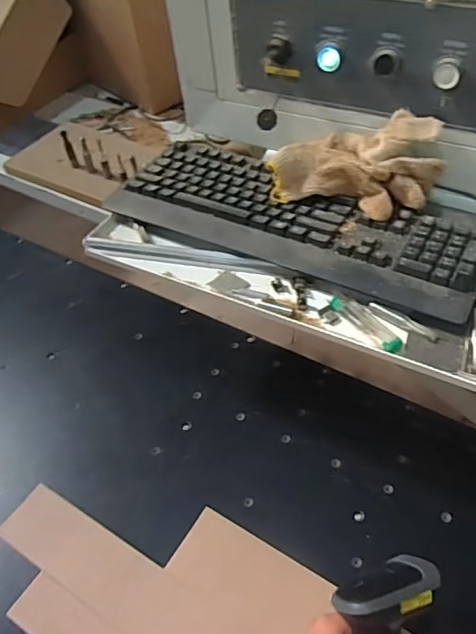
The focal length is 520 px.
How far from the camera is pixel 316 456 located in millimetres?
667

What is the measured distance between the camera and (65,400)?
77.1 centimetres

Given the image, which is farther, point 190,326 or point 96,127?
point 96,127

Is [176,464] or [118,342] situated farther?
[118,342]

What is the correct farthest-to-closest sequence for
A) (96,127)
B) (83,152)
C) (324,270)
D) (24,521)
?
(96,127) > (83,152) > (24,521) > (324,270)

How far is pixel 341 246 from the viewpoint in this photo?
556 mm

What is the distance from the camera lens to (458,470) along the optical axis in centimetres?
62.5

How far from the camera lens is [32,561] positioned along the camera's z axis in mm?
601

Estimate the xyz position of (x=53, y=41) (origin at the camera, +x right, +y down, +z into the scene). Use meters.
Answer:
(-0.311, -0.469, 0.915)

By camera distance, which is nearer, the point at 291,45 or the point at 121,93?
the point at 291,45

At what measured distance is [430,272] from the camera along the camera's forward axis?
514 mm

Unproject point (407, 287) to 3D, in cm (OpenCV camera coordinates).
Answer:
(17.0, -2.9, 51.2)

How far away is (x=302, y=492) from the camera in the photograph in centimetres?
63.2

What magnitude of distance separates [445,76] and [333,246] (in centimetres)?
20.3

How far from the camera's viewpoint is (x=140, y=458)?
27.05 inches

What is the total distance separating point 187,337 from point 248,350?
9.7 cm

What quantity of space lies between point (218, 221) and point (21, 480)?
0.420 metres

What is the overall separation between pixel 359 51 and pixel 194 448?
0.512 metres

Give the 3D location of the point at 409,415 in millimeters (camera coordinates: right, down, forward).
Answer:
(231, 134, 688)

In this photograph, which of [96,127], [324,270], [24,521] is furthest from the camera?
[96,127]

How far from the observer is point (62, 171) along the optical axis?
2.813 ft

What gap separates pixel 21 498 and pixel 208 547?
256 mm

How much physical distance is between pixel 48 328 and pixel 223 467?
39.0 centimetres
